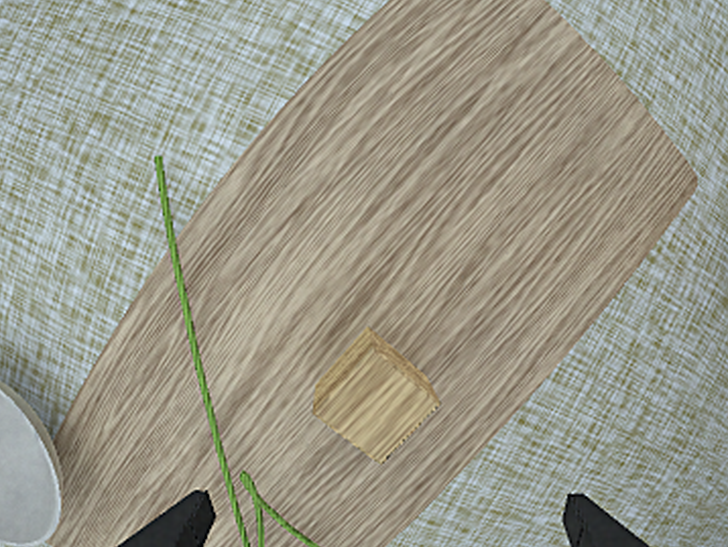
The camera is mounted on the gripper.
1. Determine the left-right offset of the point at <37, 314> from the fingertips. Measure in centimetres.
left 21.2 cm
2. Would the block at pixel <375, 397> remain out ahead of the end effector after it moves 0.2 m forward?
no
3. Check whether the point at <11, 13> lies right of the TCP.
no
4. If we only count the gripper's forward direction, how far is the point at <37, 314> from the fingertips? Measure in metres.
~0.105 m
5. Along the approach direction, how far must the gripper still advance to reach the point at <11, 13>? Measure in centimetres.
~13.3 cm
